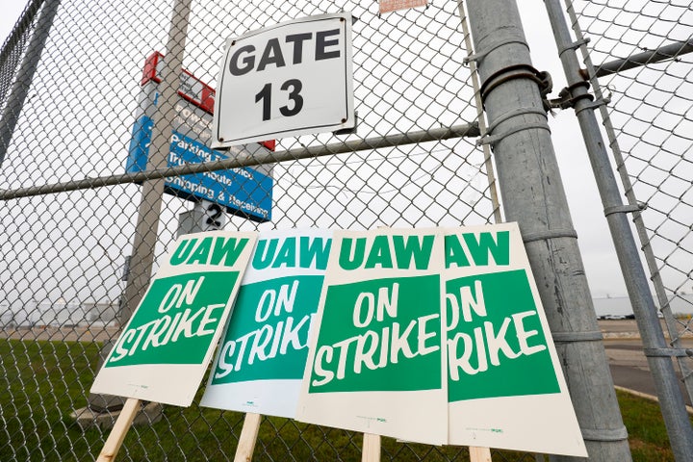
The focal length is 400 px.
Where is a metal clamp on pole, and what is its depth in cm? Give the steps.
Pixel: (516, 129)
Edges: (476, 140), (545, 113)
Size in the image = √((545 − 476)² + (140 − 113)²) = 74 px
Physical size ≈ 18.7 cm
Distance = focal length × physical size ÷ size in the image = 400 × 18.7 ÷ 74 = 101.1 cm
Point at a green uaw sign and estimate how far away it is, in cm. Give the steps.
Pixel: (500, 348)
Edges: (472, 227), (527, 450)
Size in the image = √((527 − 472)² + (450 − 227)²) = 230 px
Physical size ≈ 47.7 cm
Distance = focal length × physical size ÷ size in the image = 400 × 47.7 ÷ 230 = 83.0 cm
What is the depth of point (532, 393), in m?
0.791
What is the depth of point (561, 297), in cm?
87.6
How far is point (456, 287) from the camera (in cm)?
93.3
